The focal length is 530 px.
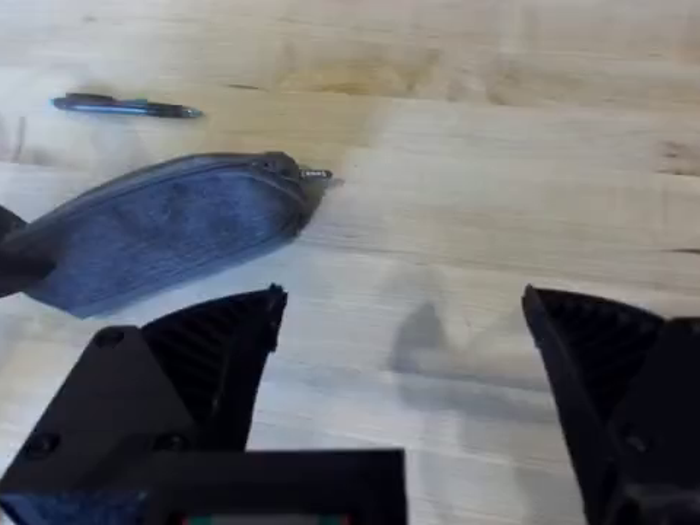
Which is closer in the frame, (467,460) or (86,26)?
(467,460)

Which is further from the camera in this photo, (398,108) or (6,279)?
(398,108)

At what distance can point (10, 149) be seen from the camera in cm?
52.8

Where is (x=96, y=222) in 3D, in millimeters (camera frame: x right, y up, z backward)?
(-179, 29, -397)

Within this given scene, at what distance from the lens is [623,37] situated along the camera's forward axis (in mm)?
411

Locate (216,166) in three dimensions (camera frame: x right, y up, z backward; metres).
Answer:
(-0.092, 0.066, -0.380)

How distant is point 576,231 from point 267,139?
0.27 metres

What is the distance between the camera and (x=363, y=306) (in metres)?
0.44

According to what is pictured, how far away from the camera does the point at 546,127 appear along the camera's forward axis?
0.42m

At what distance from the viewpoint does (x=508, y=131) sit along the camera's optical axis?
423 mm

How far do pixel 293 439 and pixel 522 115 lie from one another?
32.2 cm

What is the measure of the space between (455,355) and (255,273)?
7.07 inches

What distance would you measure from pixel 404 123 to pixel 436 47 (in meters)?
0.07

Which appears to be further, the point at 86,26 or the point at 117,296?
the point at 86,26

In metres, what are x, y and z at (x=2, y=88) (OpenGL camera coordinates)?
(-0.329, 0.166, -0.538)

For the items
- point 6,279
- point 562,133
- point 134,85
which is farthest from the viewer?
point 134,85

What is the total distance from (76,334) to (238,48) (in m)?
0.29

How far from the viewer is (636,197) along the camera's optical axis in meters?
0.39

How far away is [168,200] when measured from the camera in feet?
1.29

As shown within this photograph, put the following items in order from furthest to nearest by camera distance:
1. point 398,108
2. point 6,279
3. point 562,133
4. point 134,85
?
point 134,85 → point 398,108 → point 562,133 → point 6,279

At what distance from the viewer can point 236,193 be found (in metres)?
0.40

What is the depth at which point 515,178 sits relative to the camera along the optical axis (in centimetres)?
41.7

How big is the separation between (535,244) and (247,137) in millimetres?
262
